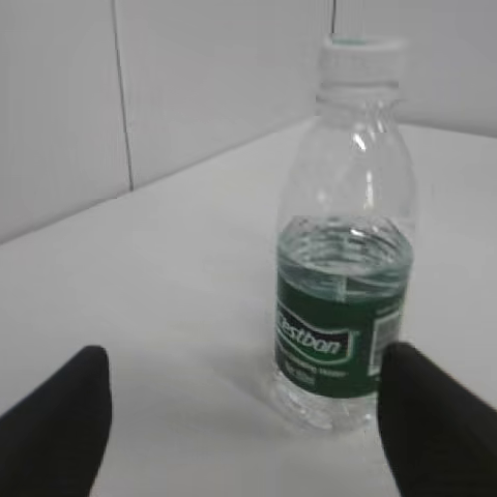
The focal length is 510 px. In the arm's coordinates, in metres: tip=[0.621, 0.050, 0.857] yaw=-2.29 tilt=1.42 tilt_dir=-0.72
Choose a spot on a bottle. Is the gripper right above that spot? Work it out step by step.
Bottle: at (347, 325)
Spot straight below the gripper: below the picture
Offset right in the picture: about 0.044 m
Offset up in the picture: about 0.081 m
Picture right, in the arm's axes = (cos(yaw), sin(yaw)) = (cos(-2.29), sin(-2.29)) = (-0.659, -0.752)
Picture up, in the arm's axes = (-sin(yaw), cos(yaw)) = (0.752, -0.659)
Move = offset right * picture right + offset up * picture up = 0.044 * (-0.659, -0.752) + 0.081 * (0.752, -0.659) = (0.032, -0.086) m
New position = tip + move = (0.621, 0.050) + (0.032, -0.086) = (0.653, -0.036) m
Distance to move = sqrt(0.032^2 + (-0.086)^2) = 0.092 m
Lined up (within 0.02 m)? 0.092 >= 0.02, so no
